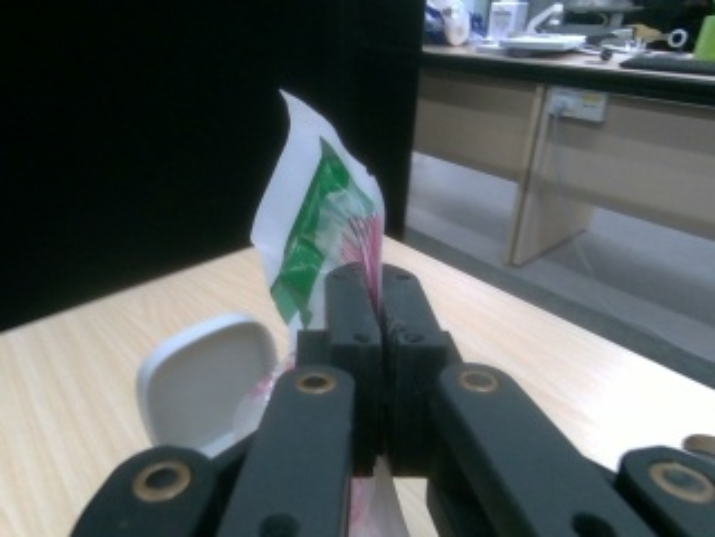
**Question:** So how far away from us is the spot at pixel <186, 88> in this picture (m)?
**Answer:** ~0.980 m

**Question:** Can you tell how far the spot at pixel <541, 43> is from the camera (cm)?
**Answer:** ~169.7 cm

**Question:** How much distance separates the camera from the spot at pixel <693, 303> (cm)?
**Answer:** ~181.9 cm

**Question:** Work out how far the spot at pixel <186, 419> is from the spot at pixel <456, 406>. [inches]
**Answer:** ~8.2 in

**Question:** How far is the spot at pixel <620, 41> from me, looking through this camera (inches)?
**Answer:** ~74.7 in

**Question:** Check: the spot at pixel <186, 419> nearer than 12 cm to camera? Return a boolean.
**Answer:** False

